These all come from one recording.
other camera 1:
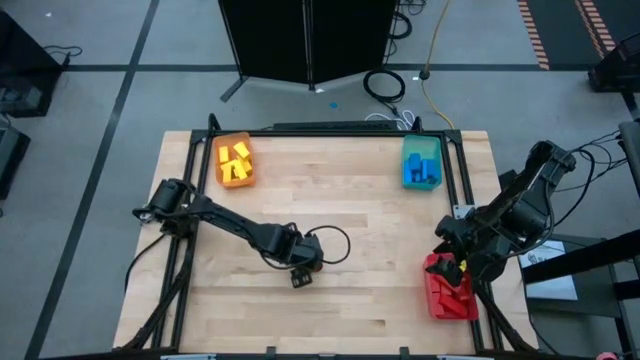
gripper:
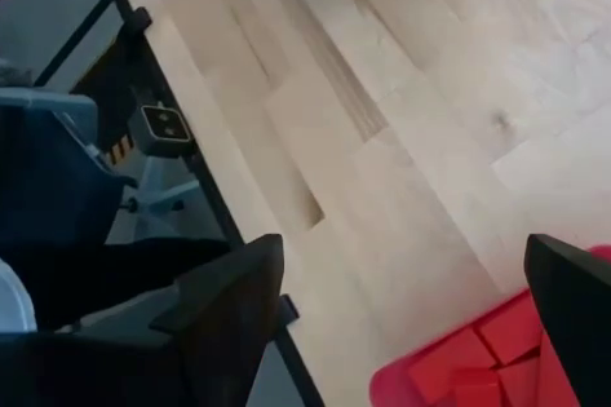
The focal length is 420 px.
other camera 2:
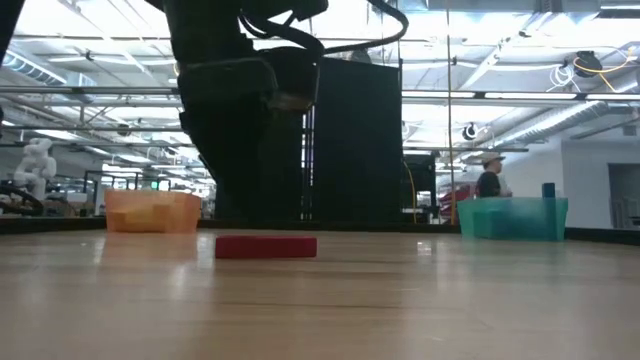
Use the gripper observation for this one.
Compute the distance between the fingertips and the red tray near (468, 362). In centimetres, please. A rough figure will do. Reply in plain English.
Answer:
The distance from the fingertips to the red tray near (468, 362) is 19 cm.
